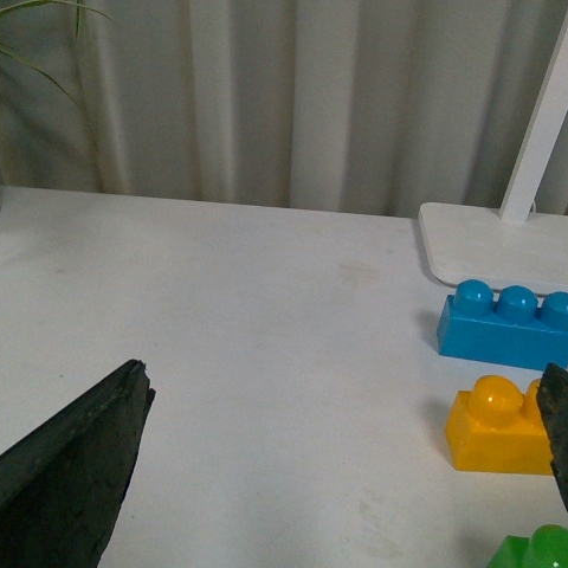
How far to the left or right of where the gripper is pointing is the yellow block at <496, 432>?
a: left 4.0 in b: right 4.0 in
b
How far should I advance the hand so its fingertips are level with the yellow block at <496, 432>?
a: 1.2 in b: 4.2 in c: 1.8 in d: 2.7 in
b
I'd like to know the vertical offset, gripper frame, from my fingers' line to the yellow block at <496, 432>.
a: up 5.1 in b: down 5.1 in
b
